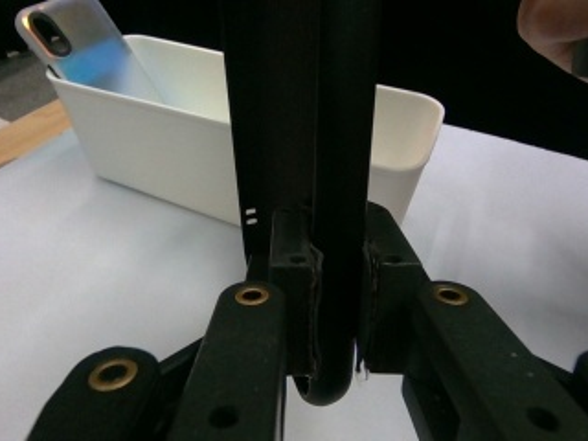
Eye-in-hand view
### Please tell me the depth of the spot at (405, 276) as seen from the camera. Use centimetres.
7.6 centimetres

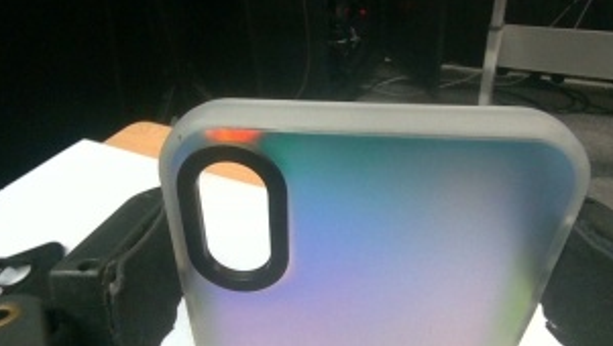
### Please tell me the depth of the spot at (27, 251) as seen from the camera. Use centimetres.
43.4 centimetres

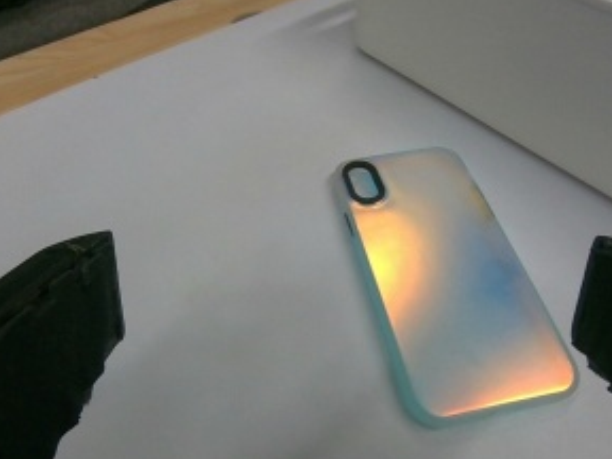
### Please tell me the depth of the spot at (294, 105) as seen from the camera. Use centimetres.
30.3 centimetres

